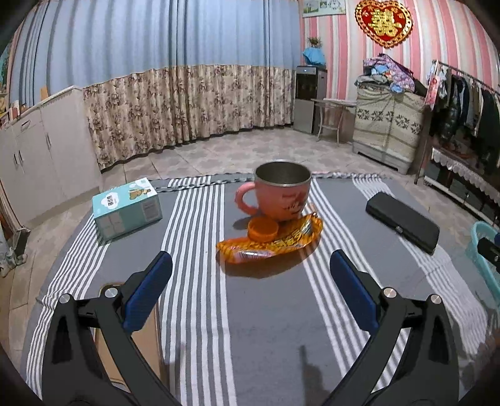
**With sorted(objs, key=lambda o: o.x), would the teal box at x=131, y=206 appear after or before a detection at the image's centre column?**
before

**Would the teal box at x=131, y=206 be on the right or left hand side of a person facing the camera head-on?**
right

